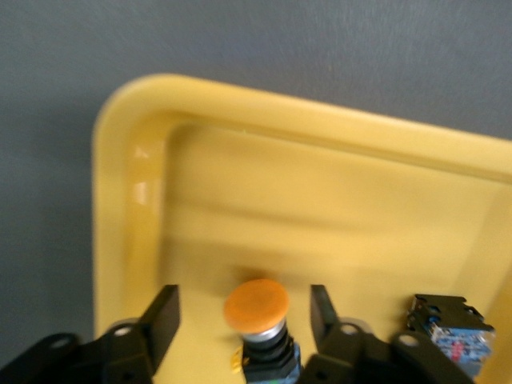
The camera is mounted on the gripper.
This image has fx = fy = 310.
### width of the yellow-orange capped button located at (256,306), in cm? Leave out the unit.
3.8

### Depth to the yellow-orange capped button located at (256,306), please. I need it in cm. Leave out the unit.
17.6

### What's the depth to the yellow tray located at (239,161), in cm? Leave out the unit.
17.0

